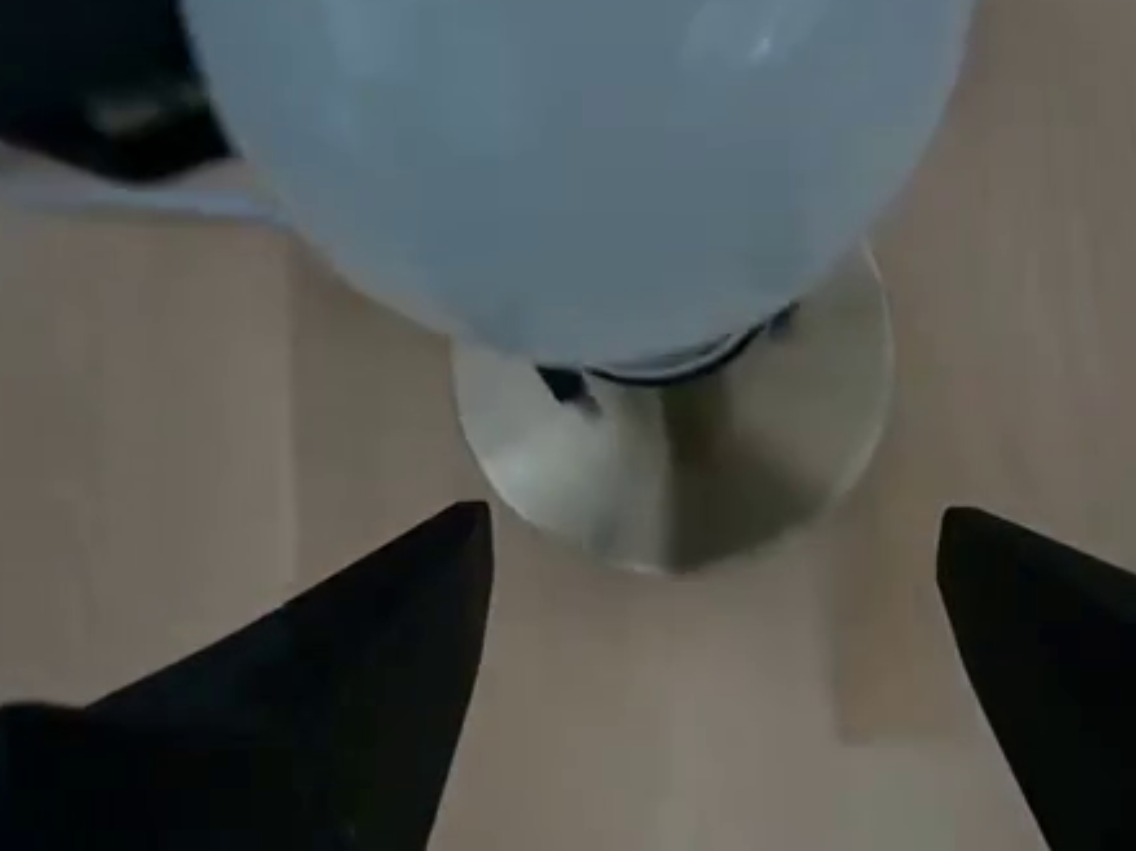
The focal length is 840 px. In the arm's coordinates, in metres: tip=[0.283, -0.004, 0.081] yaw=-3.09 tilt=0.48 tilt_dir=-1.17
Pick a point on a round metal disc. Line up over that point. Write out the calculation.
Round metal disc: pixel (666, 474)
Going straight down, the gripper lands at: (743, 502)
Offset right in the picture ≈ -0.020 m
Offset up in the picture ≈ 0.006 m
Picture right, in the arm's axes = (cos(yaw), sin(yaw)) = (cos(-3.09), sin(-3.09)) = (-0.999, -0.052)
Picture up, in the arm's axes = (-sin(yaw), cos(yaw)) = (0.052, -0.999)
Move = offset right × picture right + offset up × picture up = -0.020 × (-0.999, -0.052) + 0.006 × (0.052, -0.999) = (0.020, -0.005) m
New position = tip + move = (0.283, -0.004) + (0.020, -0.005) = (0.303, -0.009) m
Distance to move = √(0.020² + (-0.005)²) = 0.021 m
Lined up already (within 0.02 m)? 0.021 ≥ 0.02, so no
